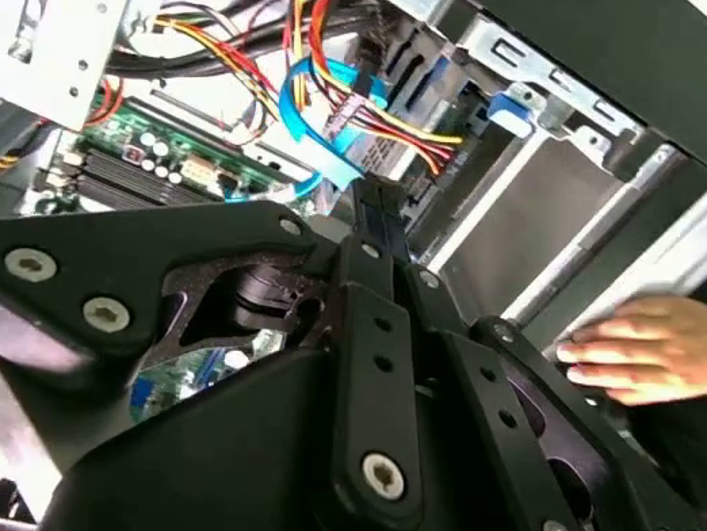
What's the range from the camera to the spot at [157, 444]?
6.3 centimeters.
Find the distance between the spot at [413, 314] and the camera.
11.8 centimeters.
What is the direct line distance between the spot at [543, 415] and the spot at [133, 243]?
8.4 centimeters.
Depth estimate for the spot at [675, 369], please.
46.9 centimeters.
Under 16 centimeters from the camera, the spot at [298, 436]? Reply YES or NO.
YES.
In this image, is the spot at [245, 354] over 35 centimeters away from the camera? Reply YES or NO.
YES.
